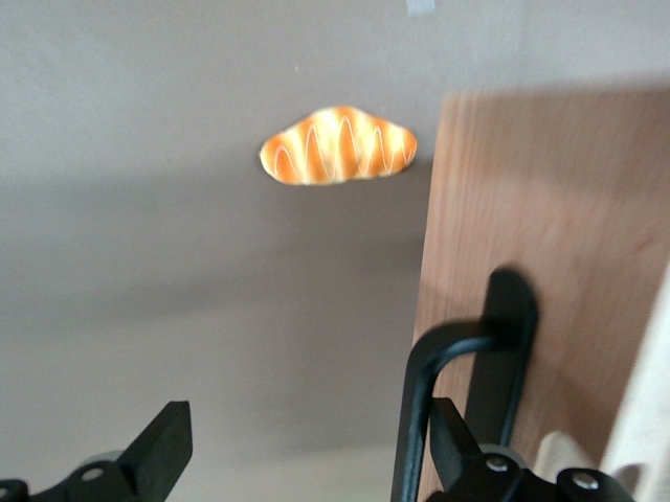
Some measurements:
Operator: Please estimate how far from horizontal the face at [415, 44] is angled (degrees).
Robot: 0
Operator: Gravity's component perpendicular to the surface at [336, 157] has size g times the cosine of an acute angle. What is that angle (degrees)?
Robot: 9
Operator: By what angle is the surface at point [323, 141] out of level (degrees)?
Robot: 12
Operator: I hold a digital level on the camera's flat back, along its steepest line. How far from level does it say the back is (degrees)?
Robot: 20
